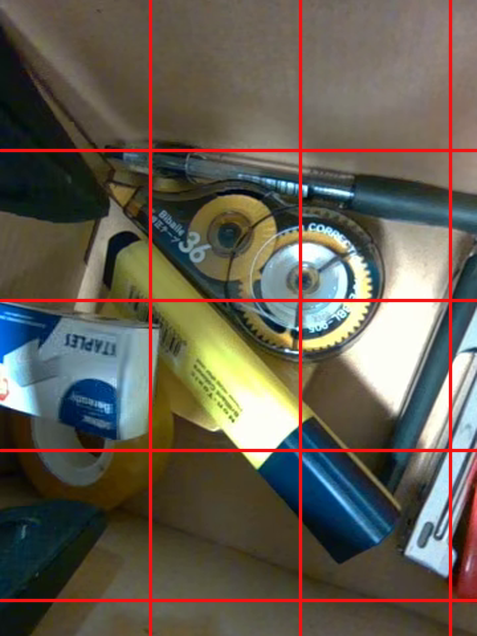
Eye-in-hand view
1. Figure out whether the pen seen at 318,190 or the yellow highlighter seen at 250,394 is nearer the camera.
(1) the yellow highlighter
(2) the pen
(1)
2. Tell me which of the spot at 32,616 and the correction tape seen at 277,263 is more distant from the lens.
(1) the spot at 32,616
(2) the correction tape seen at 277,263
(2)
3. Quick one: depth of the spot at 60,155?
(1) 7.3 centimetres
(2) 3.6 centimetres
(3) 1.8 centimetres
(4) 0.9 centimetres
(1)
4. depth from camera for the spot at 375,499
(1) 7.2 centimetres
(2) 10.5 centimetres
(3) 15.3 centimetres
(2)
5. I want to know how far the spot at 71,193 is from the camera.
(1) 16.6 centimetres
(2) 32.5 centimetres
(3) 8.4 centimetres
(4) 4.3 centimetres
(3)
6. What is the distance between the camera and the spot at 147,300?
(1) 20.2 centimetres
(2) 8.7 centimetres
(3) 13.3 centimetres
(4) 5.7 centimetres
(3)
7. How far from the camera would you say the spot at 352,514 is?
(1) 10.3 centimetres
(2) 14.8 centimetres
(1)
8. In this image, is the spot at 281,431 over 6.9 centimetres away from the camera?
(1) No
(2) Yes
(2)
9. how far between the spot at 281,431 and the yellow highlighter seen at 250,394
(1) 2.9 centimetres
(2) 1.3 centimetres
(2)
